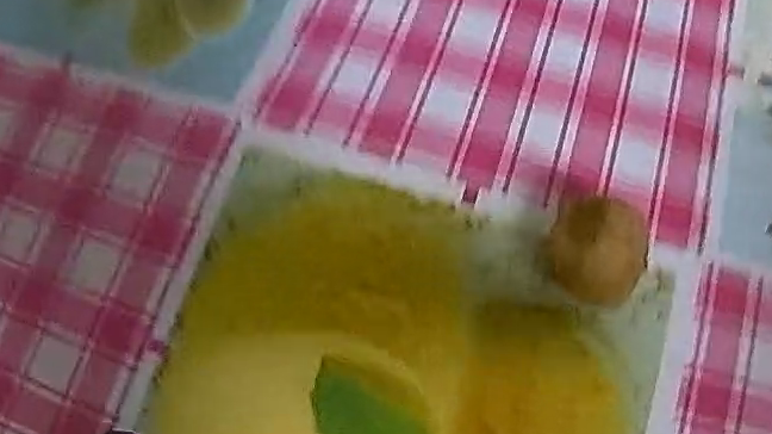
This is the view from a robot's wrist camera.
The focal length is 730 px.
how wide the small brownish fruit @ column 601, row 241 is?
0.022 metres.
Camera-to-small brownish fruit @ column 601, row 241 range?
0.152 metres.
